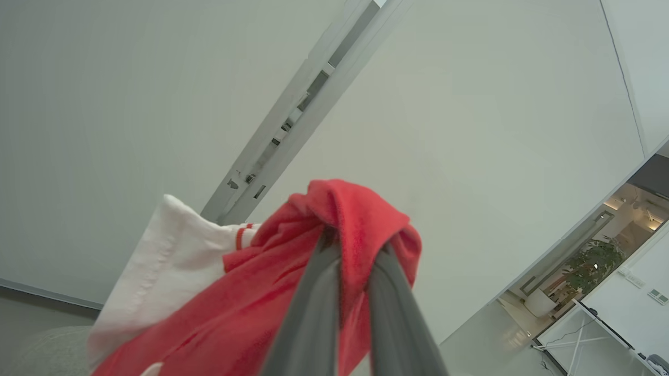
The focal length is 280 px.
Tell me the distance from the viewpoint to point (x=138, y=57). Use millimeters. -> 403mm
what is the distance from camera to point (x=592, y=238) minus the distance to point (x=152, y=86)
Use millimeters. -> 3143mm
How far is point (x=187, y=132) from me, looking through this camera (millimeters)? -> 474mm
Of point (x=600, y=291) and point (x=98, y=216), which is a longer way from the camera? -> Point (x=600, y=291)
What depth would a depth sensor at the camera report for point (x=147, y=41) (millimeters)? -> 397mm
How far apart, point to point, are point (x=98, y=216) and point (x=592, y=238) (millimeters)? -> 5069mm
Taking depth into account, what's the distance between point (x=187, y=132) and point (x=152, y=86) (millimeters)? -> 84mm
